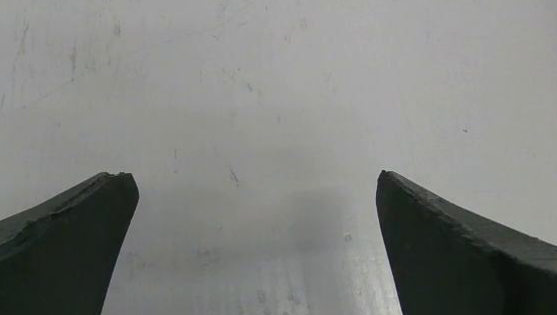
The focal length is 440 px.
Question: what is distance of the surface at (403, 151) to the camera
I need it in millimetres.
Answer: Its depth is about 211 millimetres.

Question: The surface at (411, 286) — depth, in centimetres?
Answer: Looks like 12.2 centimetres.

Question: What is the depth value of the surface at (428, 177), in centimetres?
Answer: I'd say 20.8 centimetres.

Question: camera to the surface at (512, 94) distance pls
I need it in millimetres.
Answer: Looks like 221 millimetres.

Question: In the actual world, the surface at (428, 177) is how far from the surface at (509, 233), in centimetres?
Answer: Just about 11.4 centimetres.

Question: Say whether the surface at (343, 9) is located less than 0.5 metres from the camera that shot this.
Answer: Yes

